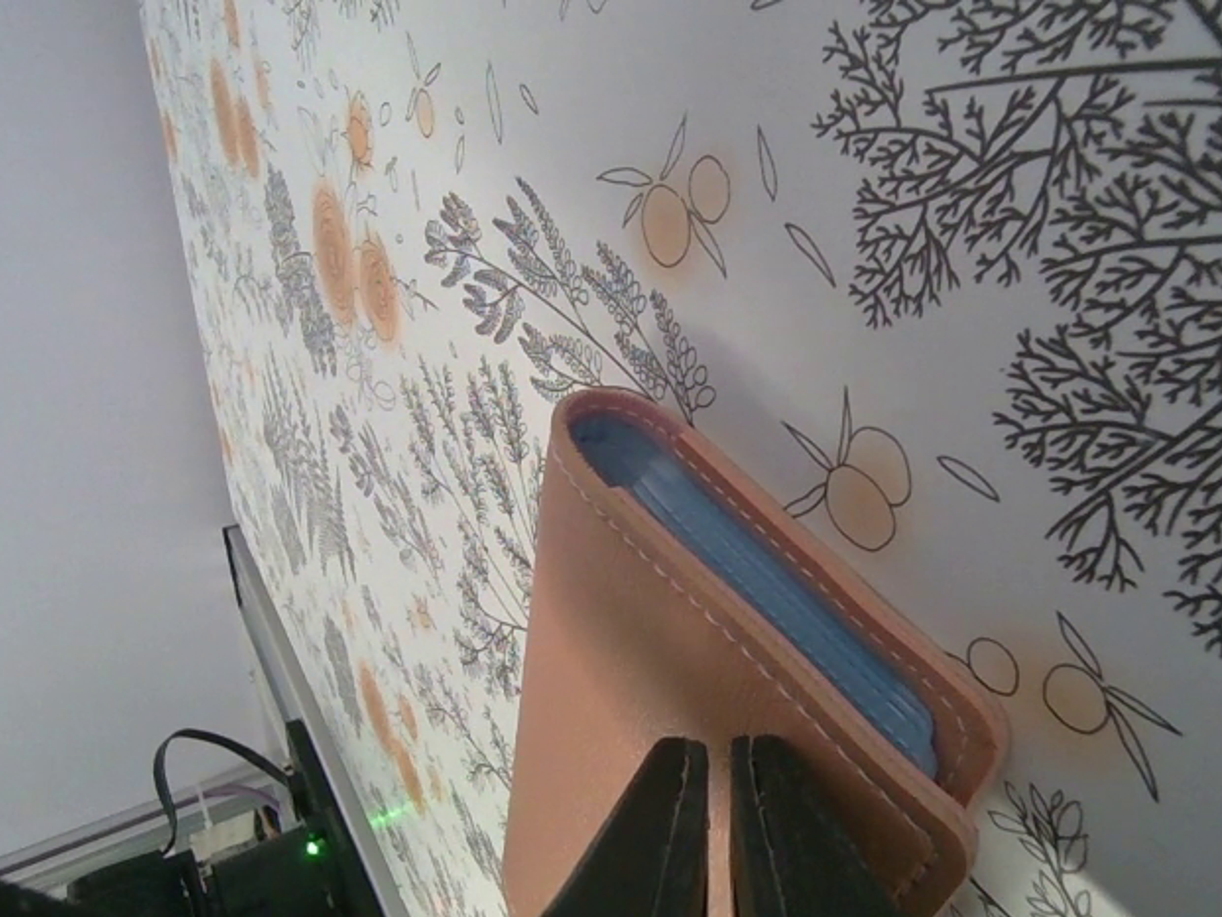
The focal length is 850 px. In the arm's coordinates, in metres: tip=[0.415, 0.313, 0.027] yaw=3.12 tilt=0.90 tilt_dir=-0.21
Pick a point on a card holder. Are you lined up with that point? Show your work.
Card holder: at (715, 638)
Where the gripper would land if lowered vertically: (848, 722)
Gap right in the image ≈ -0.005 m
Gap up in the image ≈ 0.015 m
Image right, in the arm's axes = (cos(yaw), sin(yaw)) = (cos(3.12), sin(3.12)) = (-1.000, 0.022)
Image up, in the arm's axes = (-sin(yaw), cos(yaw)) = (-0.022, -1.000)
Move = gap right × image right + gap up × image up = -0.005 × (-1.000, 0.022) + 0.015 × (-0.022, -1.000) = (0.005, -0.015) m
Target = tip + move = (0.415, 0.313) + (0.005, -0.015) = (0.420, 0.298) m
Length of the move = √(0.005² + (-0.015)²) = 0.016 m
Lined up (within 0.02 m)? 0.016 < 0.02, so yes
